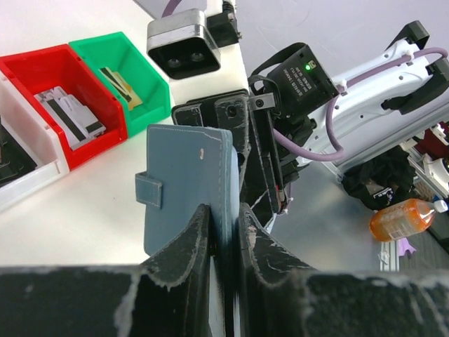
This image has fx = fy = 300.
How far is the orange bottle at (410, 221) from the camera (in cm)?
80.3
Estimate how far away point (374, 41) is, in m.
0.71
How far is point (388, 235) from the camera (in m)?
0.89
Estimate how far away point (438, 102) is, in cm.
74.8
